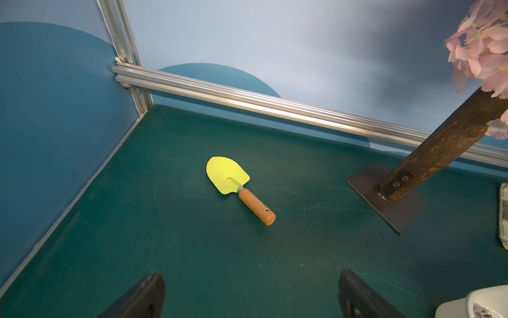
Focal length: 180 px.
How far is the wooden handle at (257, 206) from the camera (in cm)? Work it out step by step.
True size: about 8.1 cm
Endpoints: (241, 190), (273, 222)
Size in the image = sqrt((273 - 241)^2 + (222 - 190)^2) = 45 px
Distance from the camera = focal length * true size / size in the image = 180 * 8.1 / 45 = 32.4 cm
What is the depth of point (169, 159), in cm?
38.0
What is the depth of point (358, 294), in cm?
7.3
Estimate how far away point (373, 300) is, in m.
0.067
